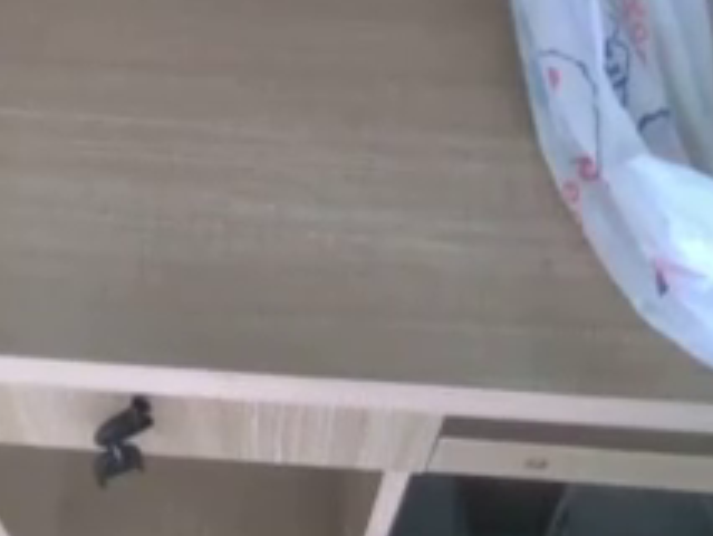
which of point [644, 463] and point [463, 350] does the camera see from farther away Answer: point [644, 463]
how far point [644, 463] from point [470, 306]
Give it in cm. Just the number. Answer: 16.1
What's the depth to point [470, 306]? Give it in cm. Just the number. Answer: 50.4
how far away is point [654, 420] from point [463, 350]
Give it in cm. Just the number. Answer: 8.6
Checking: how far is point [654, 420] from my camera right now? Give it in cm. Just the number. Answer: 50.1
